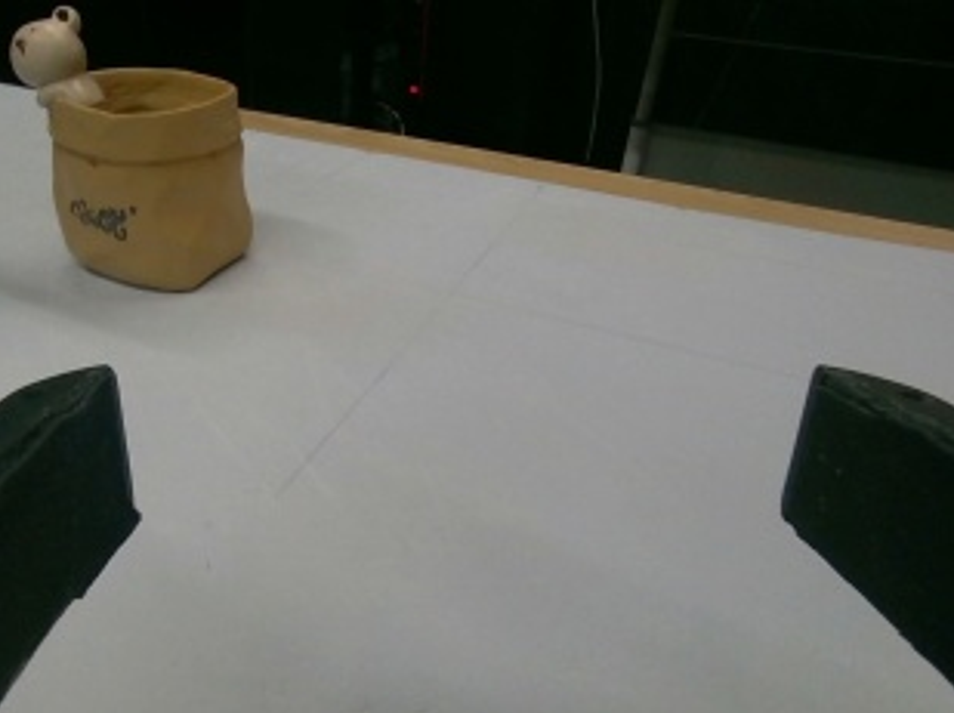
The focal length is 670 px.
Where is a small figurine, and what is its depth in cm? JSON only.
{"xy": [47, 54], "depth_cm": 25.0}
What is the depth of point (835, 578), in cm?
17.6
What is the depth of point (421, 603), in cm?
16.9
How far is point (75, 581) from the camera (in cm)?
7.5
